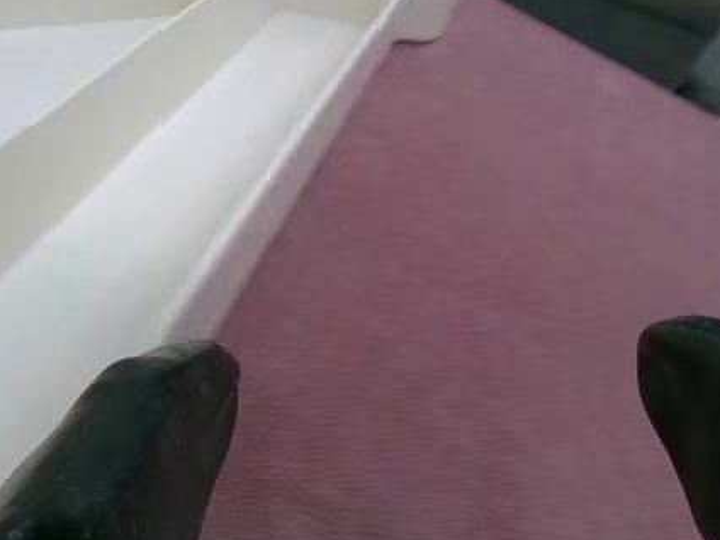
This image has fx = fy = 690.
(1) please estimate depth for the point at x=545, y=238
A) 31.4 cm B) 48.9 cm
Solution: A
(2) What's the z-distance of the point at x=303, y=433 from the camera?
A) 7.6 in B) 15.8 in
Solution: A
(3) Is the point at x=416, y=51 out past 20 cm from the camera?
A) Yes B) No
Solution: A
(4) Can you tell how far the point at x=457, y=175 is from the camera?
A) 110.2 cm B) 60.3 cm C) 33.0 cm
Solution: C
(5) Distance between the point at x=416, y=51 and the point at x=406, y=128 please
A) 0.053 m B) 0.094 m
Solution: B
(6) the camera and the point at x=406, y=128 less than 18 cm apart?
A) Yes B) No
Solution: B
